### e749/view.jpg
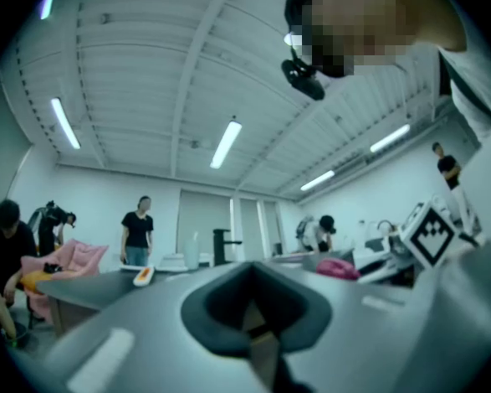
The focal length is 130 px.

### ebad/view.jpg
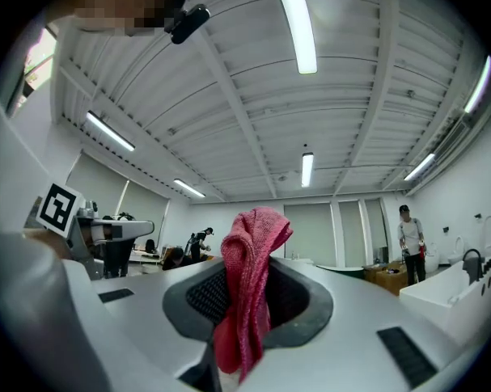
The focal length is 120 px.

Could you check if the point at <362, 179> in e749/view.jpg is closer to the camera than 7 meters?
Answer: yes
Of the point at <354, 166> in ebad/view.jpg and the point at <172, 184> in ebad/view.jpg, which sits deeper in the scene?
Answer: the point at <172, 184> in ebad/view.jpg
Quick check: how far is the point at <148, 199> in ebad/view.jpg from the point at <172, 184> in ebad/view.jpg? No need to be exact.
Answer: 1.1 meters
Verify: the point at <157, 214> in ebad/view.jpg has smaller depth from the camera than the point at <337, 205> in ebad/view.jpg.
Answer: no
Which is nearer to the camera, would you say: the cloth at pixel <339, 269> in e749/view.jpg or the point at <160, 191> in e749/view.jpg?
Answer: the cloth at pixel <339, 269> in e749/view.jpg
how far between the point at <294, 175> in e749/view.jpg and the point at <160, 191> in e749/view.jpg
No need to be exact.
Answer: 3.9 meters
